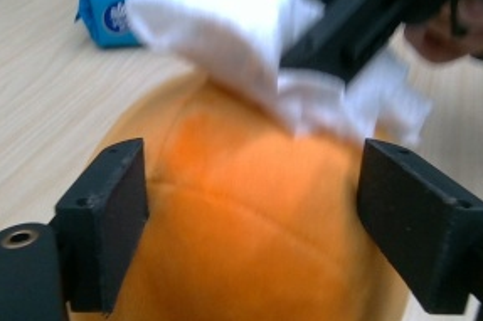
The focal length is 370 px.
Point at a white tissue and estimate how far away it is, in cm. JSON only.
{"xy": [226, 22], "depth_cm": 8.6}
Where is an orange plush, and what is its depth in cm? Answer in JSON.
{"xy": [261, 266], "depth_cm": 8.4}
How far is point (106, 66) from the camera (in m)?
0.321
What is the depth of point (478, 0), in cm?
11.5
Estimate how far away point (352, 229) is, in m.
0.090
